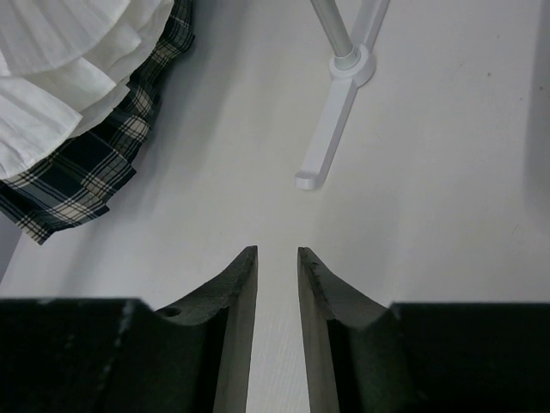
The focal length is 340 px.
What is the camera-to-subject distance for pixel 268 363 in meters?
0.413

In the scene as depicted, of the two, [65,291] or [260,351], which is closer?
[260,351]

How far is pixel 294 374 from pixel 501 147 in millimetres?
349

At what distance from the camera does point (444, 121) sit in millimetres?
416

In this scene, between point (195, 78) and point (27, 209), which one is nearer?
point (27, 209)

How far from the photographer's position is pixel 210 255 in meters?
0.496

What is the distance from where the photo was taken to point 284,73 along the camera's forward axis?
21.47 inches

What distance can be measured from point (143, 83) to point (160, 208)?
0.685 feet

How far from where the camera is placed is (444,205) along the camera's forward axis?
38.6cm

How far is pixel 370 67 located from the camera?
46.3cm

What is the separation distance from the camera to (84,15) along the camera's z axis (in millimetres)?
348

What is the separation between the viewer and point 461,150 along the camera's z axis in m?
0.397

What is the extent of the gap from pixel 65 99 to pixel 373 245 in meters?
0.372

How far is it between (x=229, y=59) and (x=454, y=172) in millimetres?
421

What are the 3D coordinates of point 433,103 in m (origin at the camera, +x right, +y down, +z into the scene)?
(0.187, -0.116, 0.429)

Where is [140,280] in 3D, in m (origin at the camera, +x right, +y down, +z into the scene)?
(-0.227, 0.133, 0.538)

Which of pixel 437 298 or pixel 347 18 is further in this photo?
pixel 347 18

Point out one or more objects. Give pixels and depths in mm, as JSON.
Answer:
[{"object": "skirt hems", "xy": [69, 95], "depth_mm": 356}]
